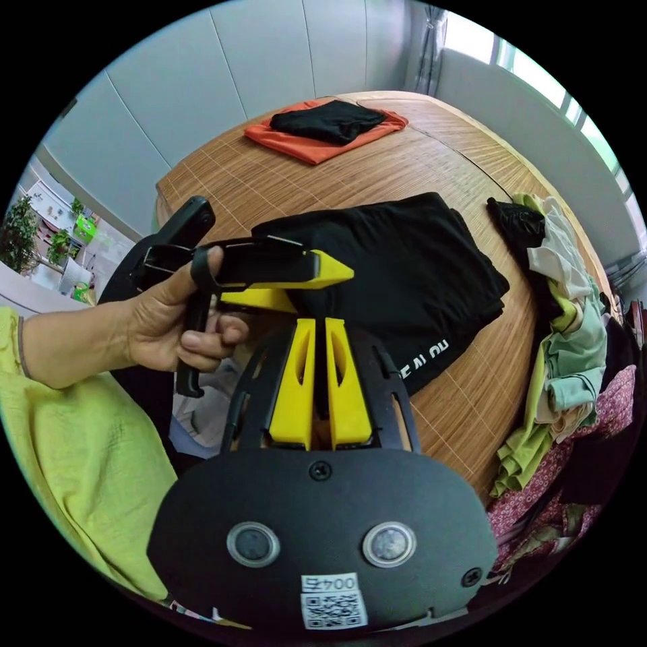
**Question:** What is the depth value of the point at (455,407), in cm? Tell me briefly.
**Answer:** 23.2 centimetres from the camera.

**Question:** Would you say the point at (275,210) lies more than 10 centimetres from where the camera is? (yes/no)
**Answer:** Yes.

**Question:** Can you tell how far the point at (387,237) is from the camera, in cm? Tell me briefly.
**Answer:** 25.7 centimetres from the camera.

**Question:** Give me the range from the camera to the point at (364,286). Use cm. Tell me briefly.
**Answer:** The point at (364,286) sits about 24.7 centimetres away.

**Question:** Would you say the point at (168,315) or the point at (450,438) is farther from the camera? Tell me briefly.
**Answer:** I think the point at (450,438).

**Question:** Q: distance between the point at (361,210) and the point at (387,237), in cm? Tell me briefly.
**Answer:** Just about 6.5 centimetres.

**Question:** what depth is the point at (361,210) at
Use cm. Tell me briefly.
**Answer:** Somewhere near 26.8 centimetres.

